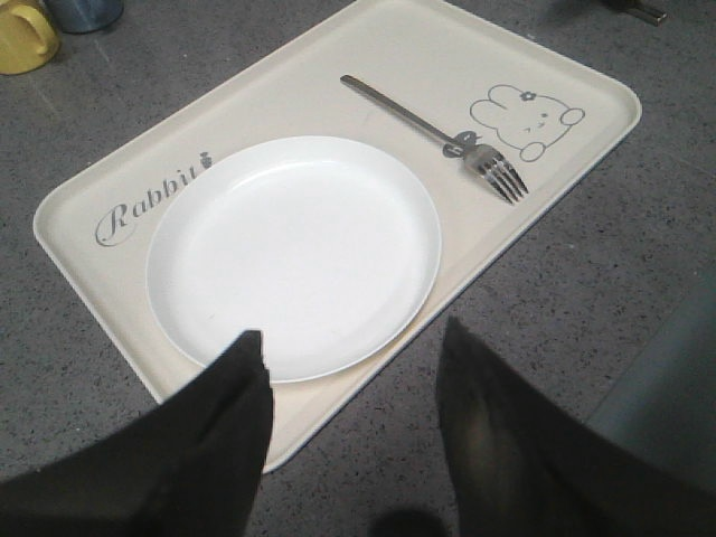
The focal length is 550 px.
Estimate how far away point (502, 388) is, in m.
0.091
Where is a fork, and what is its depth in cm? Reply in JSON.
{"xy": [483, 159], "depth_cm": 37.2}
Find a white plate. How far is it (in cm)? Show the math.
Location: (302, 241)
Edge pixels: (147, 277), (440, 241)
Span in the image = √((440 - 147)² + (277 - 241)²) = 295 px
Actual span ≈ 18.3 cm
Depth = focal length · actual span / span in the image = 550 · 18.3 / 295 = 34.1 cm
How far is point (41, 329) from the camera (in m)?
0.351
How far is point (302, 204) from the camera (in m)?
0.382
